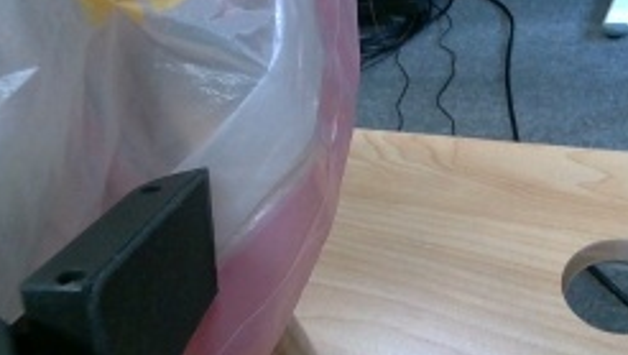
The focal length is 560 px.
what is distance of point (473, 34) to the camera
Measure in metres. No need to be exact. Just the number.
1.49
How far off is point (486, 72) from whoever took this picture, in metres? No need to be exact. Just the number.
1.35
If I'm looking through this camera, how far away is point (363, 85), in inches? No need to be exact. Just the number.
60
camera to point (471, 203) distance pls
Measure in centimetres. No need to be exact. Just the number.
31
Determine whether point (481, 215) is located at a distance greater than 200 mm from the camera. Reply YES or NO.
YES
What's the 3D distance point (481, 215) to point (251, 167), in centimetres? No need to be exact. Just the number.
22
